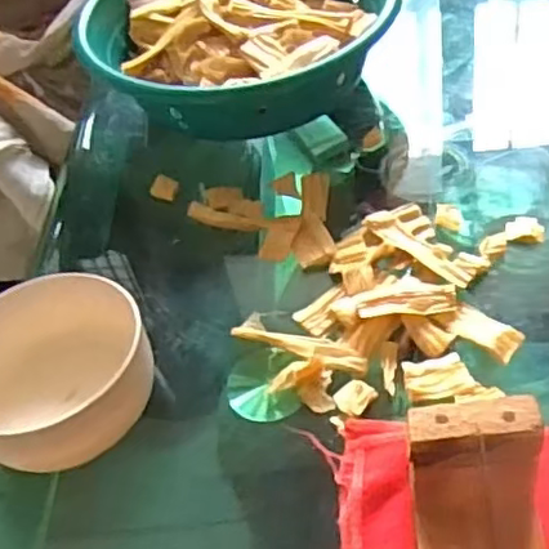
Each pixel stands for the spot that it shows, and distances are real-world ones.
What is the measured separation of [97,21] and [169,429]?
0.397m

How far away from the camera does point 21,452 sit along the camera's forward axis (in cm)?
44.1

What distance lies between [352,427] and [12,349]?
0.680 ft

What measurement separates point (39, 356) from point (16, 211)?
1.102 feet

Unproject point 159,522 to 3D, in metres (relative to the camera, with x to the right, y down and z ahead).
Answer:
(-0.110, 0.241, 0.791)

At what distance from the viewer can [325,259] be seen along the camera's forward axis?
1.747 ft

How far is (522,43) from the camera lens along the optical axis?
98.4 cm

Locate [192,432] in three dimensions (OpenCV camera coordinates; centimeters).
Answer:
(-8.1, 15.9, 81.0)

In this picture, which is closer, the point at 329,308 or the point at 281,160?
the point at 329,308

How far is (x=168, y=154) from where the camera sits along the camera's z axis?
0.961 meters

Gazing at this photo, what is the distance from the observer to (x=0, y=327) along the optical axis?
1.573ft

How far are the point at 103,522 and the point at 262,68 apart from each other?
448 mm

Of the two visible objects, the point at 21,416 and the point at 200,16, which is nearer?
the point at 21,416

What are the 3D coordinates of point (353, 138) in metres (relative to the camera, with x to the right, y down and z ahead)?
(0.109, -0.186, 1.040)

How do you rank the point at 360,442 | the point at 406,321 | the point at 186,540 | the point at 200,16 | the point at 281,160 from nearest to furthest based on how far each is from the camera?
the point at 360,442 < the point at 406,321 < the point at 200,16 < the point at 186,540 < the point at 281,160

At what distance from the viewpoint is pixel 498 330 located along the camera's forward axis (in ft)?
1.540

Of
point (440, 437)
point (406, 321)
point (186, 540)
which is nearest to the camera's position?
point (440, 437)

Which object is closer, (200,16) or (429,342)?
(429,342)

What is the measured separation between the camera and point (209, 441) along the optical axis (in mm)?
815

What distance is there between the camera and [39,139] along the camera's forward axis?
0.799m

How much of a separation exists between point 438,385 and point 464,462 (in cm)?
10.2

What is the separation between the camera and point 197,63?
630 mm

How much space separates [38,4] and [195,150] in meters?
0.368
